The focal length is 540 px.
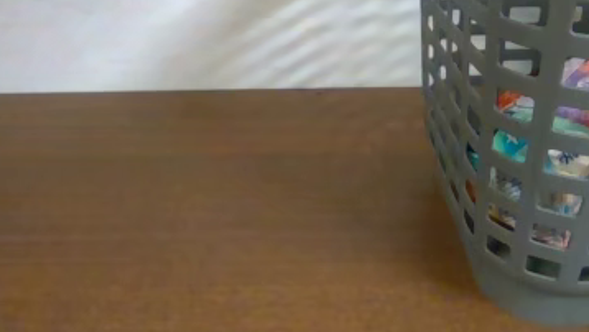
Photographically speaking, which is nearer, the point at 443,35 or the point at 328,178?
the point at 443,35

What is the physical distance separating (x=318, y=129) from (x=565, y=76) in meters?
0.33

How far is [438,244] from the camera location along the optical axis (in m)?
0.38

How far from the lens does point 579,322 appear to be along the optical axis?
1.001 feet

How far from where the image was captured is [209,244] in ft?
1.27

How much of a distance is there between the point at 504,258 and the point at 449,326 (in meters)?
0.05

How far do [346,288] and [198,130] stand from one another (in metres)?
0.26

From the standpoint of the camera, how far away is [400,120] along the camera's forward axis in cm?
54.6

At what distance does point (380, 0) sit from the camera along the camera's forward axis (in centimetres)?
57.2

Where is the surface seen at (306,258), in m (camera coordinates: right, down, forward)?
(0.009, 0.064, 0.369)

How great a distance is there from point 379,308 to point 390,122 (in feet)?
0.84

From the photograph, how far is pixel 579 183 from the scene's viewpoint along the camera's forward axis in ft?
0.78

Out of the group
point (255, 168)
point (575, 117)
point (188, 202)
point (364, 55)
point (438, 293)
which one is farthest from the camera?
point (364, 55)

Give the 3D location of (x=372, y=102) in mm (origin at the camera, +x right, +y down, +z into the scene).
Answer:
(86, -70, 584)

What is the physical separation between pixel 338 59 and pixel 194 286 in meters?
0.35

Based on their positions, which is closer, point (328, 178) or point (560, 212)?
point (560, 212)

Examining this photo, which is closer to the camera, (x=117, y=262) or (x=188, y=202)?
(x=117, y=262)

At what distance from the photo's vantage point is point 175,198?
1.441 ft

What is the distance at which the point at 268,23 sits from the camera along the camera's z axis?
23.25 inches

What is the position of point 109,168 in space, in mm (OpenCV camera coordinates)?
(-165, 2, 485)

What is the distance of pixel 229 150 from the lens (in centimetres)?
50.4

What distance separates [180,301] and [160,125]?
257 millimetres

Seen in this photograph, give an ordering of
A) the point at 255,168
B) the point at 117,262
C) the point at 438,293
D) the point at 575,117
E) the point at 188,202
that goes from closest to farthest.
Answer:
the point at 575,117
the point at 438,293
the point at 117,262
the point at 188,202
the point at 255,168
